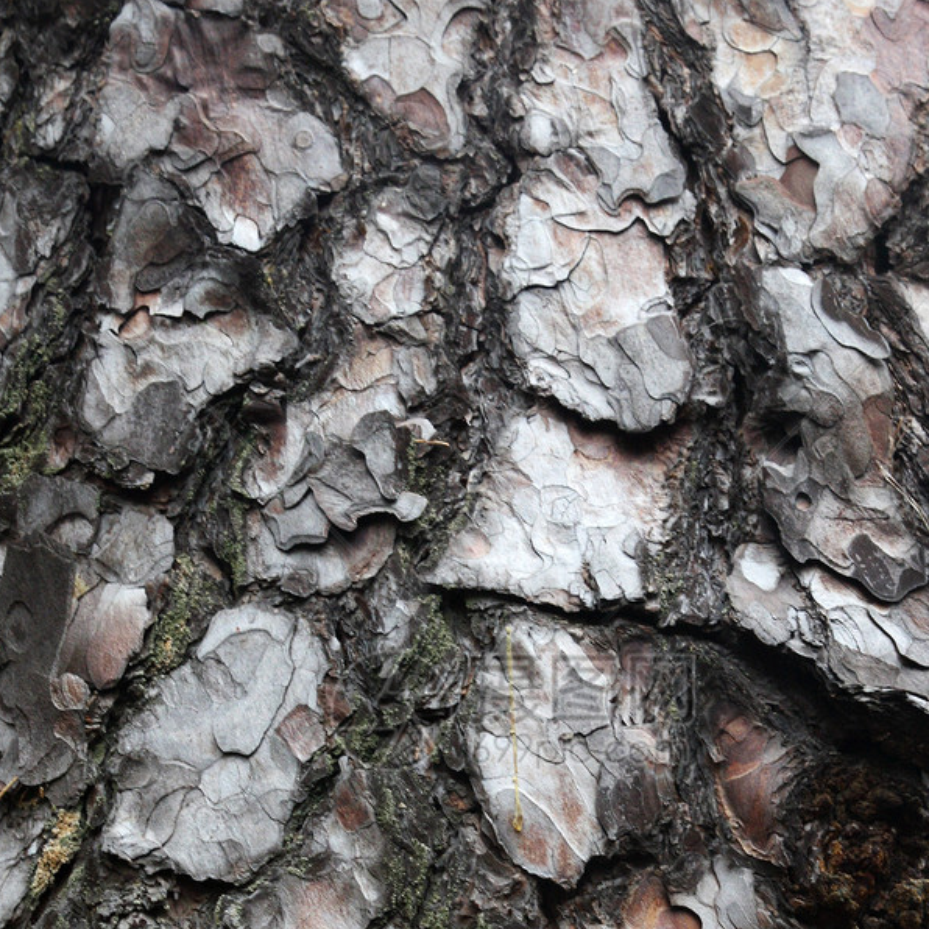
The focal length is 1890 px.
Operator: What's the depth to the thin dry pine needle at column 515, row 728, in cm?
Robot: The camera is 55.9 centimetres from the thin dry pine needle at column 515, row 728.
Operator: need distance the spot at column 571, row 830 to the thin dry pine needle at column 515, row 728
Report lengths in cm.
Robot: ~3.4 centimetres
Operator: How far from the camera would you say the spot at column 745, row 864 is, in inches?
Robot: About 22.1 inches from the camera.
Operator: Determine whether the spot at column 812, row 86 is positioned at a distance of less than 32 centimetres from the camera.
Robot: No.
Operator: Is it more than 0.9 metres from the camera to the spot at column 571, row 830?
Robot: No.
